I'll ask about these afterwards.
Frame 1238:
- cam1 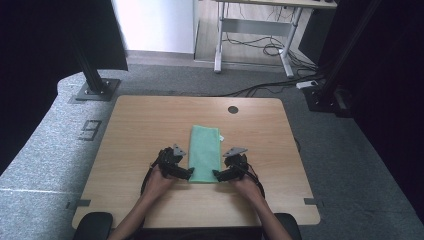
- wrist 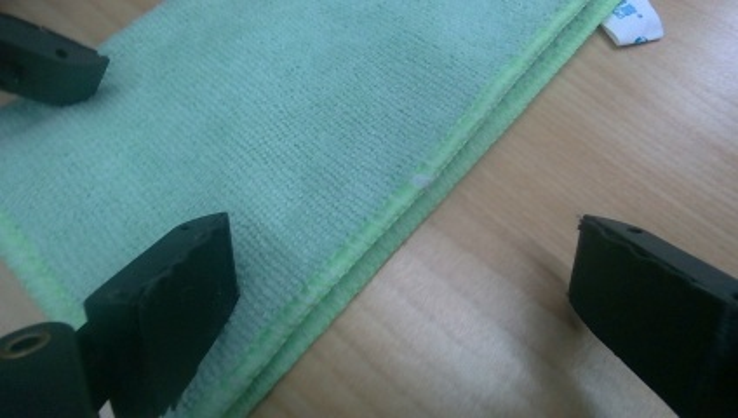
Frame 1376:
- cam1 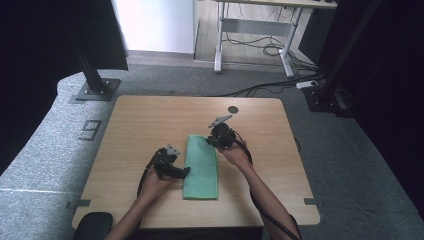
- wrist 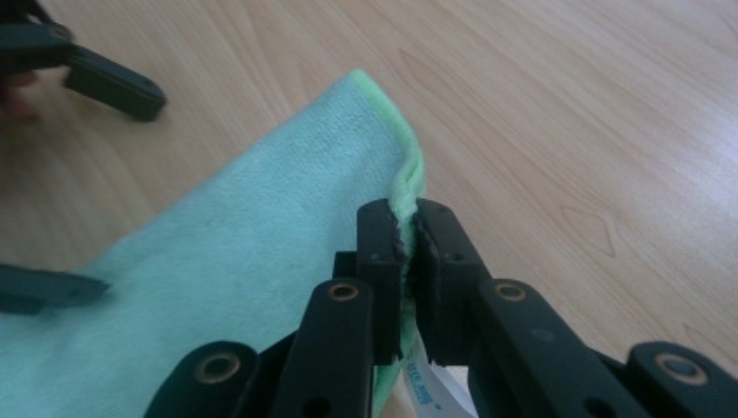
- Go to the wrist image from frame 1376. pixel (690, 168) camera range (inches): 7.7
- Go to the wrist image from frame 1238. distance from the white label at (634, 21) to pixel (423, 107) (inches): 4.0
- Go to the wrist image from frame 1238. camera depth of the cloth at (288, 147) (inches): 4.0
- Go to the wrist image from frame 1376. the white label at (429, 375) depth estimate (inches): 3.3
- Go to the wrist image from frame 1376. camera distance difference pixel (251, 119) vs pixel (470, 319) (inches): 4.9
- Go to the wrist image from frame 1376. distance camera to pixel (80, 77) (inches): 6.8
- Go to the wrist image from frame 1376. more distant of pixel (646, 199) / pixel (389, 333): pixel (646, 199)
